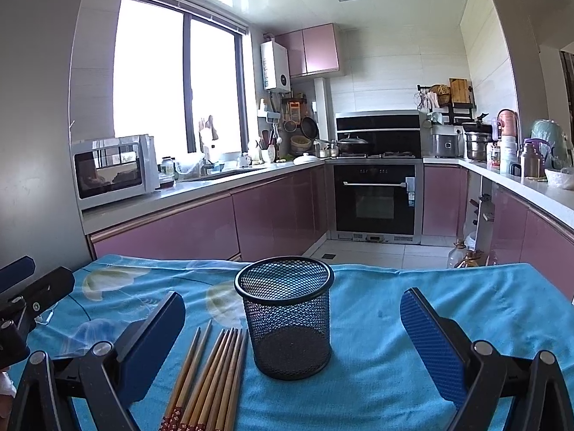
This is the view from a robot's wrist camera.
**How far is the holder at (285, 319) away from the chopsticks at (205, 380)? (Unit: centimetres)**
Estimated: 11.1 cm.

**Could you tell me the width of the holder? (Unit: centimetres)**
Somewhere near 7.4 cm.

